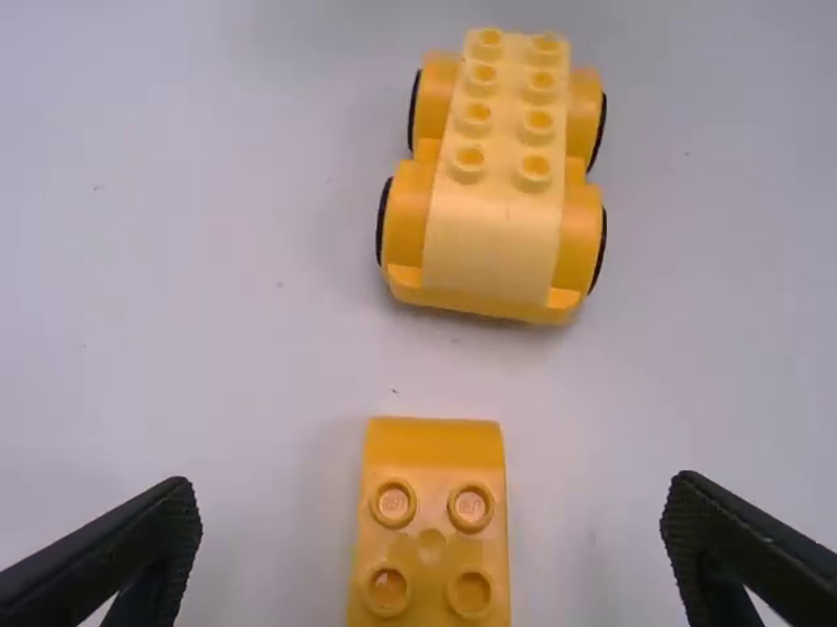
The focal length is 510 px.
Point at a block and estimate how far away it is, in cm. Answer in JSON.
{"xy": [432, 551], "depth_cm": 10.4}
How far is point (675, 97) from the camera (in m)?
0.203
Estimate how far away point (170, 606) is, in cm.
8.5
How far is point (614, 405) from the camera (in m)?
0.143
